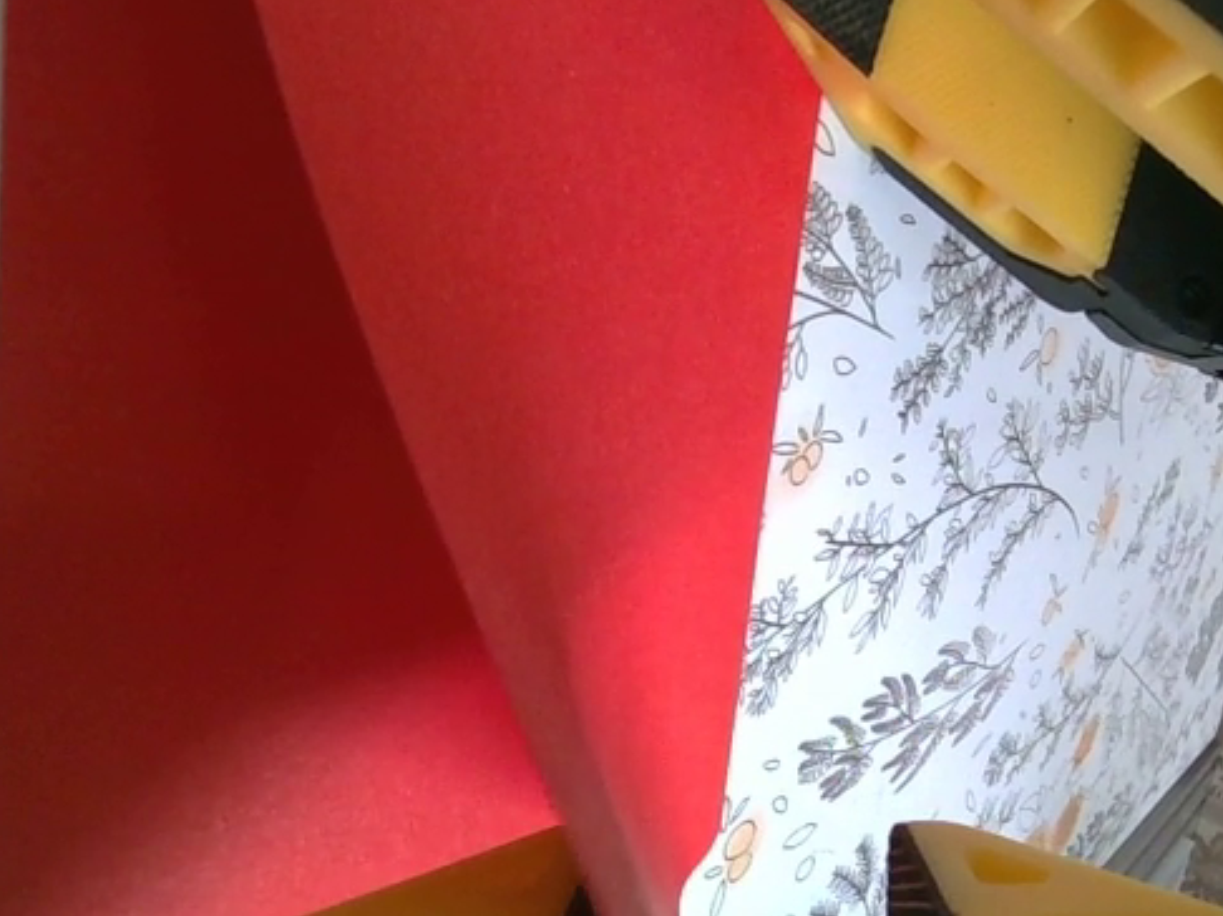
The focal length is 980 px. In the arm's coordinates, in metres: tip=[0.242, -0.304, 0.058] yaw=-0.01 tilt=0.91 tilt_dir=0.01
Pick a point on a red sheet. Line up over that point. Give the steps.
Red sheet: pixel (247, 723)
Spot straight below the gripper: (471, 699)
Gap right in the image ≈ -0.025 m
Gap up in the image ≈ 0.011 m (measured parallel to the ground, though from here the point appears below the landing spot)
Image right, in the arm's axes = (cos(yaw), sin(yaw)) = (cos(-0.01), sin(-0.01)) = (1.000, -0.010)
Image up, in the arm's axes = (-sin(yaw), cos(yaw)) = (0.010, 1.000)
Move = gap right * image right + gap up * image up = -0.025 * (1.000, -0.010) + 0.011 * (0.010, 1.000) = (-0.025, 0.011) m
Goal = tip + move = (0.242, -0.304) + (-0.025, 0.011) = (0.217, -0.293) m
Distance to move = sqrt((-0.025)^2 + 0.011^2) = 0.027 m
Lined up already (within 0.02 m)? 0.027 >= 0.02, so no
